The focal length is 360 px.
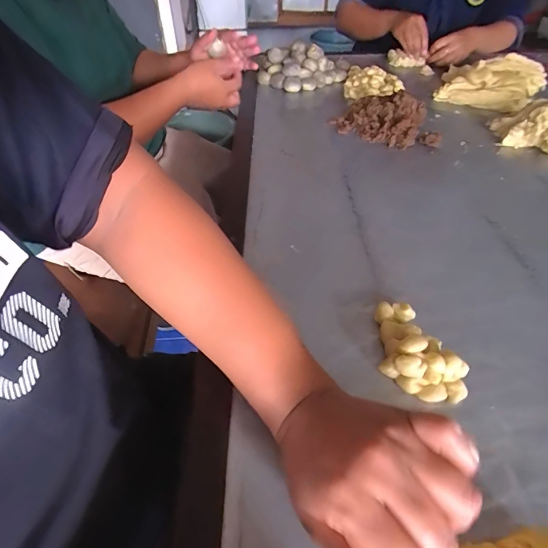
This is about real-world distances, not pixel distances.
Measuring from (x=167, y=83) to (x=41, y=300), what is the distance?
1.770 feet

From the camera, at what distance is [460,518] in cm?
18.7

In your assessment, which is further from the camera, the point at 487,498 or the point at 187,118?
the point at 187,118

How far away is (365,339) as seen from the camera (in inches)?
14.12

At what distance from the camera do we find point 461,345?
1.134 ft

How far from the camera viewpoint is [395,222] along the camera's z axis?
19.53 inches

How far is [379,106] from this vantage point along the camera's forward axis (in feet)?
2.241

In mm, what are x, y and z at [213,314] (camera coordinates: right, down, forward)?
(-48, 33, 287)

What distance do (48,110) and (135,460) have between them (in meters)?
0.319

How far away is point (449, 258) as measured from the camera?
0.436 m

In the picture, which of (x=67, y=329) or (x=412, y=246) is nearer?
(x=67, y=329)

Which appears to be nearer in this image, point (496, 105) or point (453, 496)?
point (453, 496)

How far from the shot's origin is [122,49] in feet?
2.335

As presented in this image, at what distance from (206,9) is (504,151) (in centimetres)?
219.3

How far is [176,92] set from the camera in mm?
639

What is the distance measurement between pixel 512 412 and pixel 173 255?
31.2 cm

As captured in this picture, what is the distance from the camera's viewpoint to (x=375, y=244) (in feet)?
1.501

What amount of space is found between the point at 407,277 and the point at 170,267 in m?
0.269

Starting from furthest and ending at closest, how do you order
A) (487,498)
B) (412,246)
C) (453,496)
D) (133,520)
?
1. (412,246)
2. (133,520)
3. (487,498)
4. (453,496)

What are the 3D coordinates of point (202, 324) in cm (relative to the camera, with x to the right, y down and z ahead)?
(-5.8, 4.1, 29.0)

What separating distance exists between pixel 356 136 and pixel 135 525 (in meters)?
0.682

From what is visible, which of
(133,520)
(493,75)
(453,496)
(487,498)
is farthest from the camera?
(493,75)

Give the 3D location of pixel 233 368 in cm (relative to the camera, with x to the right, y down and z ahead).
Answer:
(-3.2, 7.6, 28.5)
